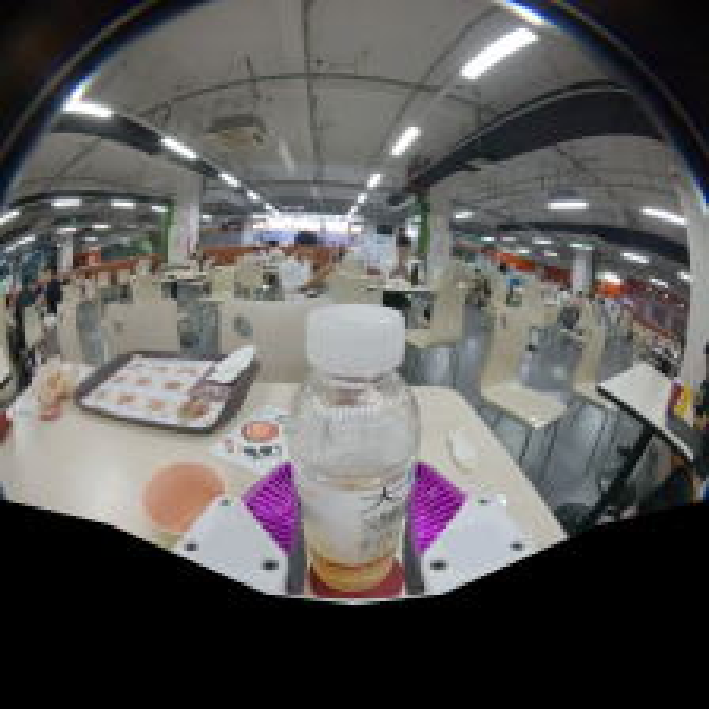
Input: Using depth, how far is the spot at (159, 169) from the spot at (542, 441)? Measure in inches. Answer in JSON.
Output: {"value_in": 343.2}
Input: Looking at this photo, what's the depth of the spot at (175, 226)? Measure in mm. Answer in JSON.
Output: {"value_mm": 5903}
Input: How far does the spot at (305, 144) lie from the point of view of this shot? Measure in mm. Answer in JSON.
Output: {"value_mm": 4604}
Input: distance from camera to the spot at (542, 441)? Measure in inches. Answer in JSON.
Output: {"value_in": 61.8}
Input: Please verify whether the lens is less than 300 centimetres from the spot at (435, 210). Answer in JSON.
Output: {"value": false}
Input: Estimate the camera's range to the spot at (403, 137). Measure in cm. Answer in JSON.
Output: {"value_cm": 291.6}
